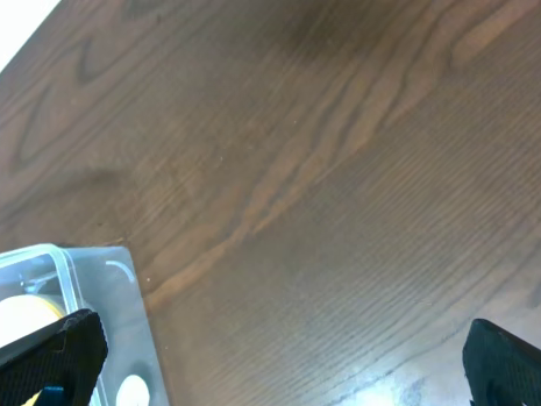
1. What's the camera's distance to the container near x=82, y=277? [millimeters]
around 307 millimetres
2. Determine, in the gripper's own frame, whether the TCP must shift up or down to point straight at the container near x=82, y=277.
down
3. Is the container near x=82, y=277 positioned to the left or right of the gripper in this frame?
left
